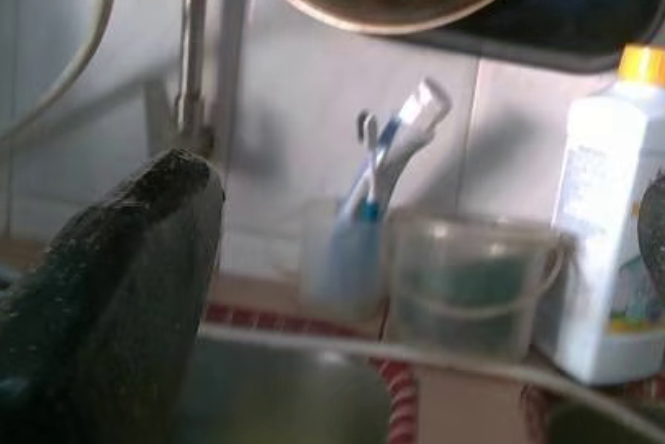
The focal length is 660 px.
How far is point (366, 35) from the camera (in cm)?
51.1
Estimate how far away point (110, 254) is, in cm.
6.9
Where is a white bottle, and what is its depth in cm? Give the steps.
Pixel: (636, 131)
Opposite edges: (602, 383), (655, 48)
Span in the image = sqrt((655 - 602)**2 + (383 - 48)**2) = 339 px
Actual span ~ 22.2 cm
Depth = focal length * actual span / span in the image = 660 * 22.2 / 339 = 43.2 cm
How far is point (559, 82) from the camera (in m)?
0.505
